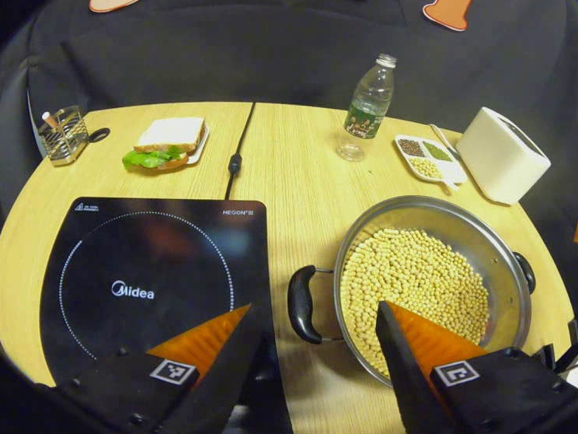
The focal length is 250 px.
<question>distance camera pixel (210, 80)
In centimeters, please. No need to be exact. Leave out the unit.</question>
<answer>52</answer>
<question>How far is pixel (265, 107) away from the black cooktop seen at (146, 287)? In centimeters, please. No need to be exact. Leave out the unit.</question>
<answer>51</answer>
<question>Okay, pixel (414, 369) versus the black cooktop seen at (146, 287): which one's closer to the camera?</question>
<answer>pixel (414, 369)</answer>
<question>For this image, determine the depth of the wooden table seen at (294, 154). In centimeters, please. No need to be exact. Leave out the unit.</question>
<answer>42</answer>
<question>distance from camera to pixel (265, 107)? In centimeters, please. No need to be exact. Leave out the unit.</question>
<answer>54</answer>
